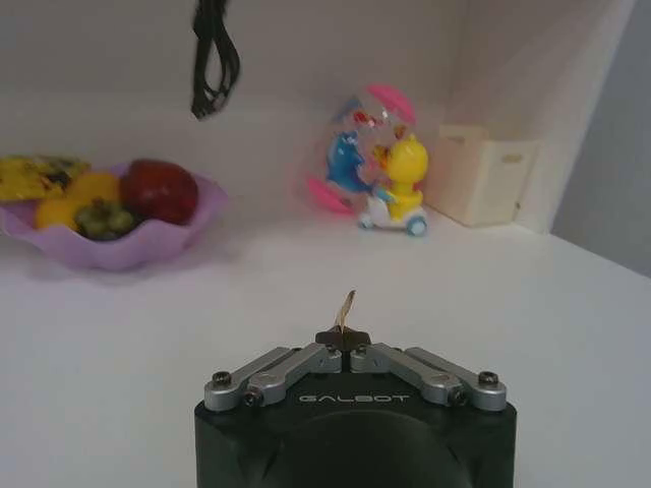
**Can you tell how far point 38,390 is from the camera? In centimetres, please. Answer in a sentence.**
In camera coordinates, point 38,390 has a depth of 25.0 cm.

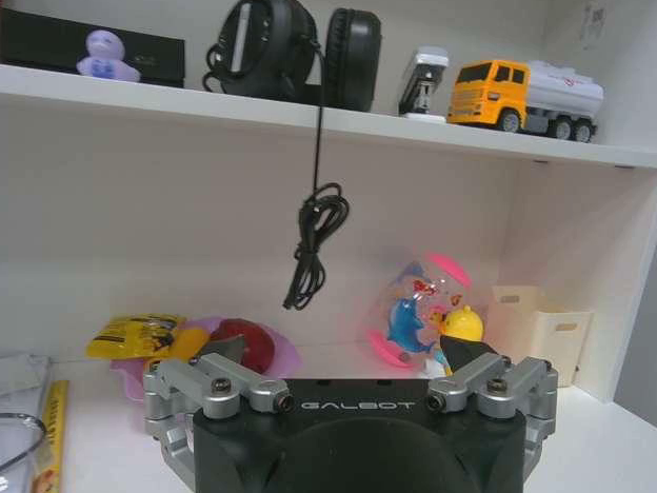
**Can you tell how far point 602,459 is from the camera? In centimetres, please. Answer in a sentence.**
In camera coordinates, point 602,459 has a depth of 46.2 cm.

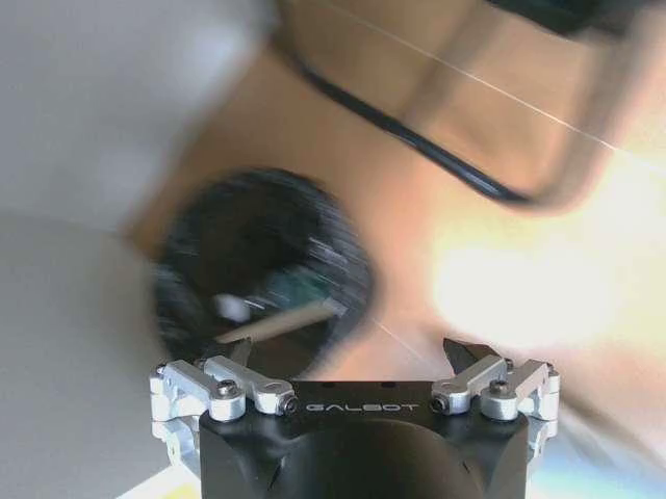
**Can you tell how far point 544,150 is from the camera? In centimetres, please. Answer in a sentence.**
In camera coordinates, point 544,150 has a depth of 69.9 cm.

